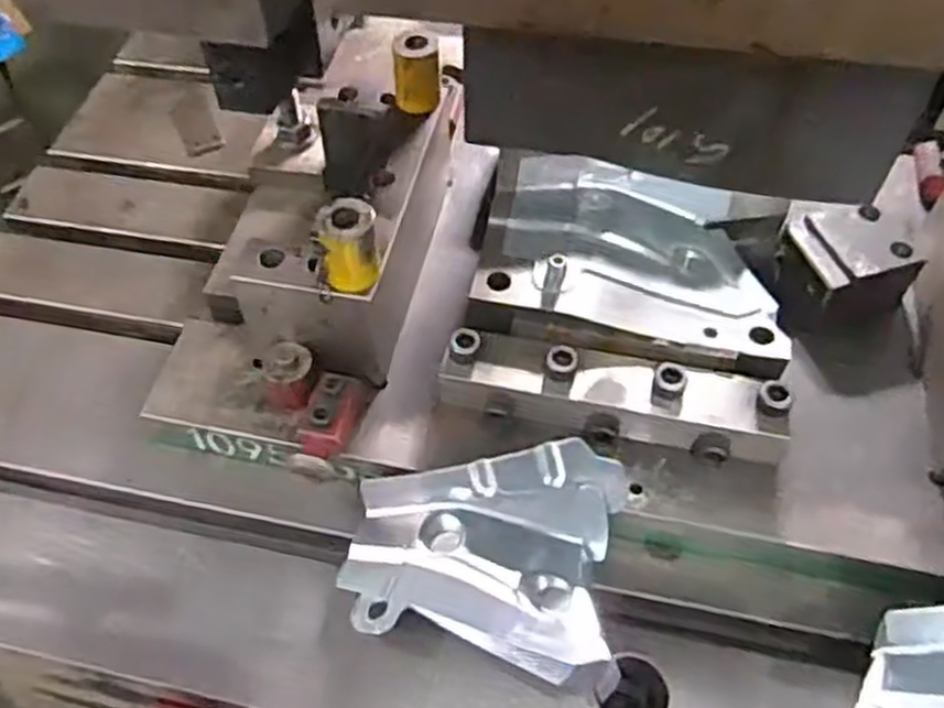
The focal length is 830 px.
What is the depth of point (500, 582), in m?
0.55
